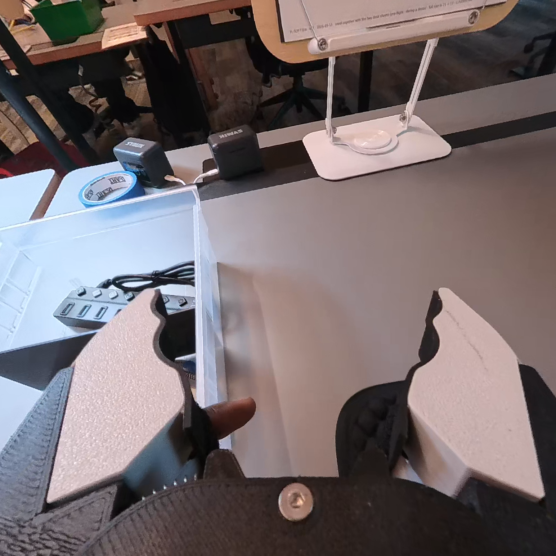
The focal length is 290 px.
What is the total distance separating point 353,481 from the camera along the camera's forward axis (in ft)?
0.16

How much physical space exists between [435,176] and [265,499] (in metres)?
0.50

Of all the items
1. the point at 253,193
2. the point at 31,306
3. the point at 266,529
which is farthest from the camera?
the point at 253,193

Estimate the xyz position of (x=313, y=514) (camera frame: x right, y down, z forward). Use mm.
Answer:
(6, 40, 44)

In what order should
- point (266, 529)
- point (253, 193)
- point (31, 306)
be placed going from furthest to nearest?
point (253, 193) > point (31, 306) > point (266, 529)

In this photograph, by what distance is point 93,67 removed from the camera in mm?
1422

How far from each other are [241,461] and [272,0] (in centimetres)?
49.6

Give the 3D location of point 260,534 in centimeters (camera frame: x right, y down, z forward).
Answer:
(-0.3, 4.1, 4.2)

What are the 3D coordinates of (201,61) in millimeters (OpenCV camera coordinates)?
(-539, -1564, 2333)

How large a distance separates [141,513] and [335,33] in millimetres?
488

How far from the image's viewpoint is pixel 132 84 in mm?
3128

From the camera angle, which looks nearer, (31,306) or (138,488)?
(138,488)

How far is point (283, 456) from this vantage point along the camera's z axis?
23.0 centimetres

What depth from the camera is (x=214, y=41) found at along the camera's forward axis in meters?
1.42

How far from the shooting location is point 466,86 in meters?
2.19

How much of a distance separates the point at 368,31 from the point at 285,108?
71.53 inches

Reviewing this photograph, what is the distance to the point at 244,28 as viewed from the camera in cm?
144.0

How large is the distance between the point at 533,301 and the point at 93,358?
375 millimetres

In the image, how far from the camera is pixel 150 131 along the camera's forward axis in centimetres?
223.7

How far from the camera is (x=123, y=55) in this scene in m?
1.46

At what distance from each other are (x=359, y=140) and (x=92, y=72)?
1.47 metres

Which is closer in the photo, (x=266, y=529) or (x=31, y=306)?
(x=266, y=529)
